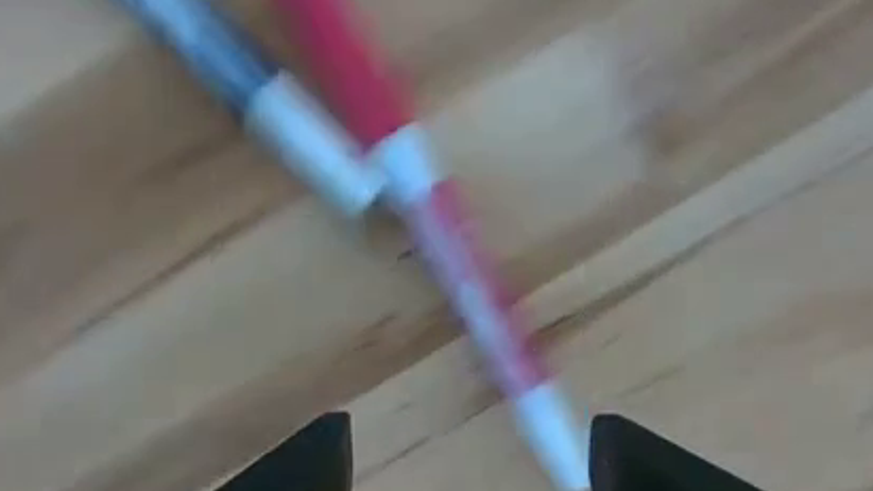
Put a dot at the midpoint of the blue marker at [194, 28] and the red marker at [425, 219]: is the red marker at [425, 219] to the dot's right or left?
right
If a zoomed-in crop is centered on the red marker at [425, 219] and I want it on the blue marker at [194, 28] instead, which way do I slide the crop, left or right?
left
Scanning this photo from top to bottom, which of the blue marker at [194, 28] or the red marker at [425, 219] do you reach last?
the red marker
